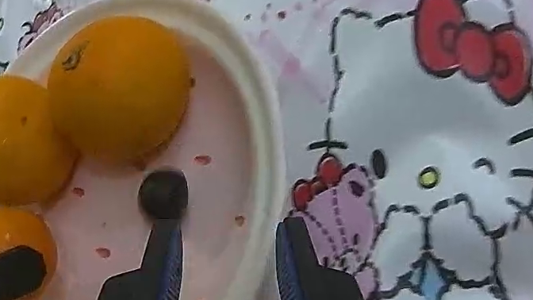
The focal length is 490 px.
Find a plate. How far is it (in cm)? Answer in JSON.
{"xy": [245, 90], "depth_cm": 18.4}
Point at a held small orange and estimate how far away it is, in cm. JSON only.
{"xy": [6, 241], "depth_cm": 18.1}
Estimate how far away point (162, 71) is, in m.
0.192
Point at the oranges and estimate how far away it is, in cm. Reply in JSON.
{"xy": [10, 138], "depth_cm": 20.6}
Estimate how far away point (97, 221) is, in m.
0.221
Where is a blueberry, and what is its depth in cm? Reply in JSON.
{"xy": [163, 194], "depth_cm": 19.8}
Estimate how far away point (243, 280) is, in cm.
15.2
